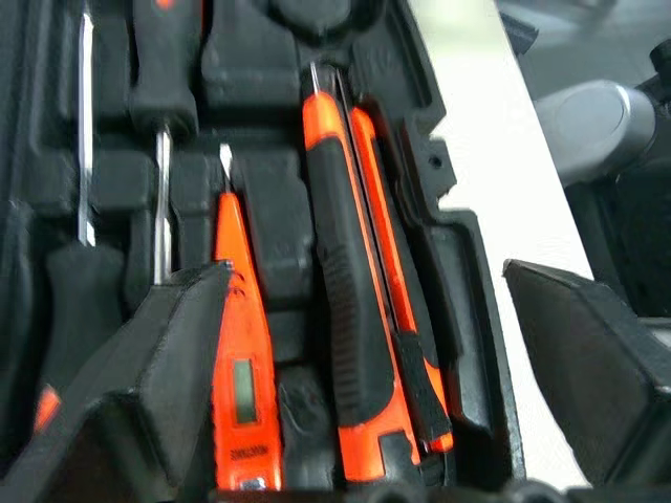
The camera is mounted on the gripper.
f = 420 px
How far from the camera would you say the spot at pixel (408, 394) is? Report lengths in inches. Somewhere near 4.6 in.
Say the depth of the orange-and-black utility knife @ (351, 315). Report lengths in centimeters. Approximately 11.9 cm.
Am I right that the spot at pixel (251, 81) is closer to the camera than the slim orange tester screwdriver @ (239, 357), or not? No.
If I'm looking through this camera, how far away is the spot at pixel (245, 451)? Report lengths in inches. Somewhere near 4.2 in.
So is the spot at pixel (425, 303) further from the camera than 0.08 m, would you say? Yes.
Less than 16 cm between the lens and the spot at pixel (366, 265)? Yes.
